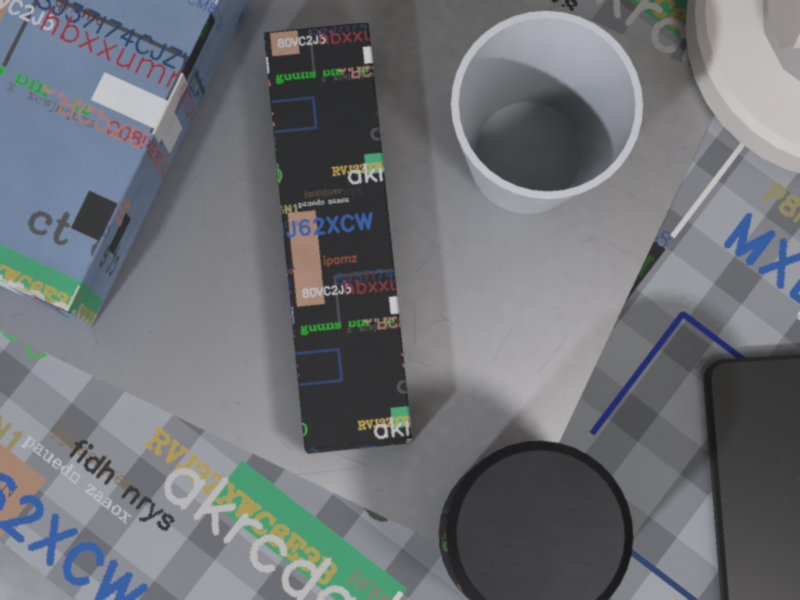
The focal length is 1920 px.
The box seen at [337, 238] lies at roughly 841 millimeters from the camera.
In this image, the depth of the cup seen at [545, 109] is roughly 884 millimeters.
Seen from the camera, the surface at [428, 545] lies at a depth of 865 millimeters.
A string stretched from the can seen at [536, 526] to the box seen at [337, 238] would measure 165 millimeters.
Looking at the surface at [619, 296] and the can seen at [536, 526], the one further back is the surface at [619, 296].
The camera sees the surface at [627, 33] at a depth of 895 millimeters.
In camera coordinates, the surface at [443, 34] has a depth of 892 millimeters.
